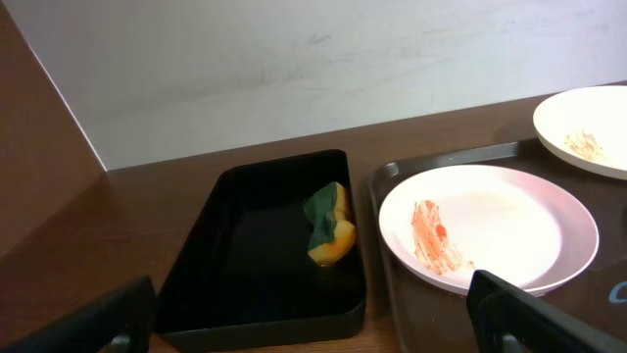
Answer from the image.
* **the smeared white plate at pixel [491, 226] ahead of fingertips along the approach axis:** 0.196 meters
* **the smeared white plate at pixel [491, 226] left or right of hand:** Right
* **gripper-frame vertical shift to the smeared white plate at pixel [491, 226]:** 0.113 meters down
